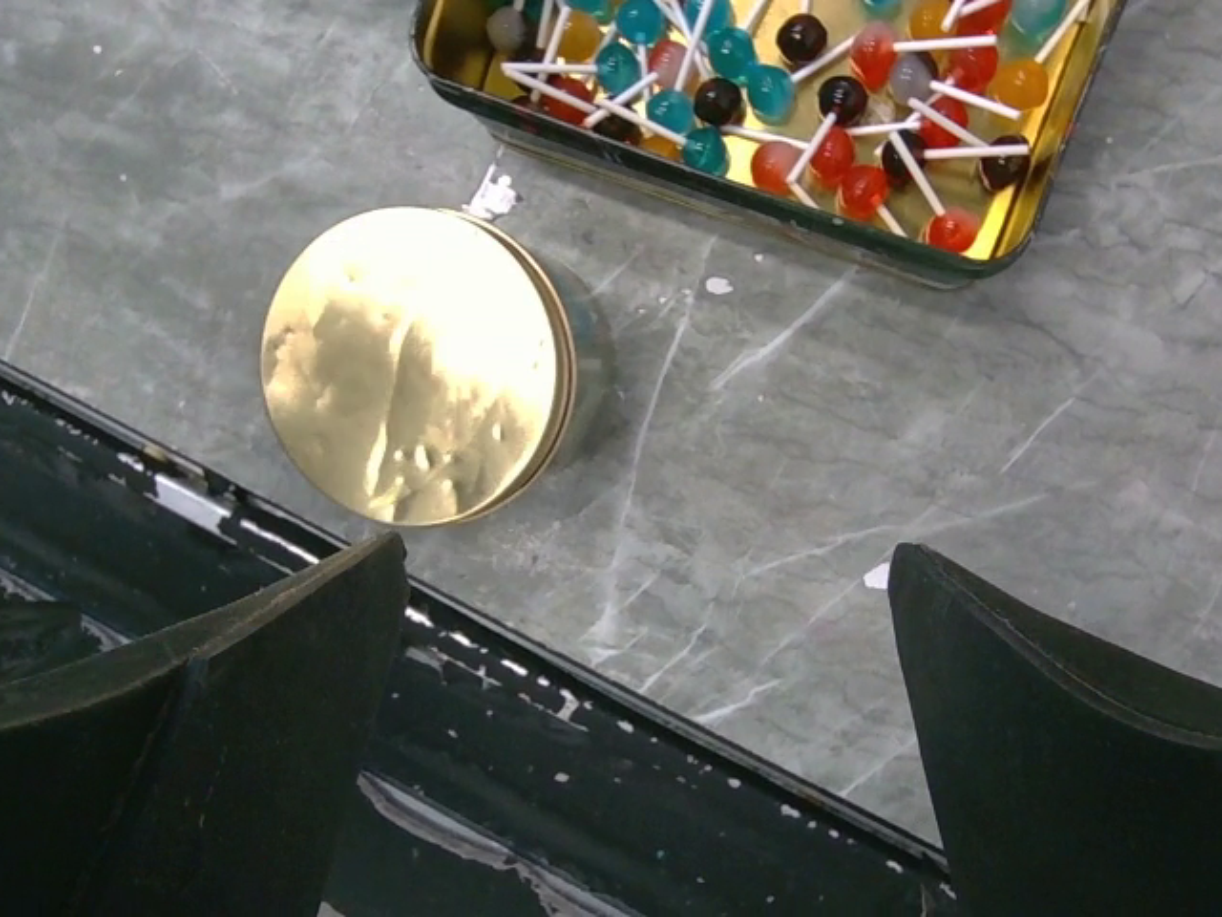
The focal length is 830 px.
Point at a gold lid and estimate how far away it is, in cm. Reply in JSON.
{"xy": [415, 339], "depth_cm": 21.1}
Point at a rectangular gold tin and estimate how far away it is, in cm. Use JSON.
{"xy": [455, 56], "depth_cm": 23.6}
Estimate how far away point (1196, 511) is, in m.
0.252
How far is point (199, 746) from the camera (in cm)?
8.7
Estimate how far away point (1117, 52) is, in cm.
24.3
